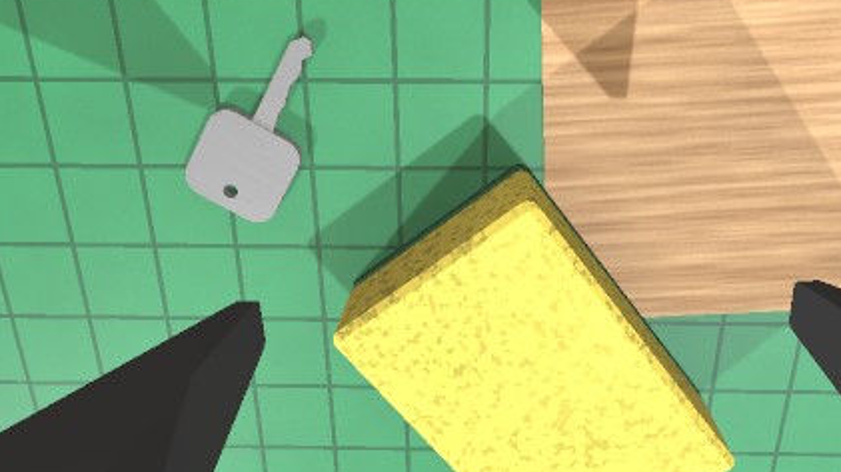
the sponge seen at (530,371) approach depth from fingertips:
3.5 cm
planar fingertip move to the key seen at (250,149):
Left: 6.9 cm, up: 1.4 cm
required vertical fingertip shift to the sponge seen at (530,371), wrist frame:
Down: 3.6 cm
